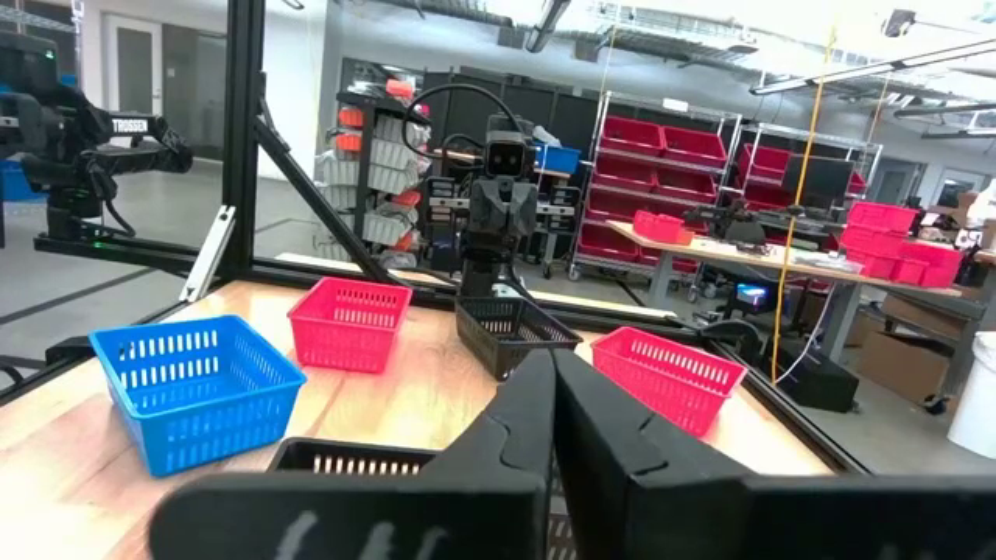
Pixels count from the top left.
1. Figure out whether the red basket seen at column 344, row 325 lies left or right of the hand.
Left.
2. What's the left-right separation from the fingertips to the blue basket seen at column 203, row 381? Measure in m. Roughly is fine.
0.28 m to the left.
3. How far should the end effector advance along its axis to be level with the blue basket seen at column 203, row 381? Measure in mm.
293 mm.
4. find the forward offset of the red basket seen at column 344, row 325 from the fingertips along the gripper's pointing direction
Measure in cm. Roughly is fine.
35 cm.
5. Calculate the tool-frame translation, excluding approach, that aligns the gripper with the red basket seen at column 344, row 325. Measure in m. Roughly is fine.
0.16 m to the left; 0.16 m down.
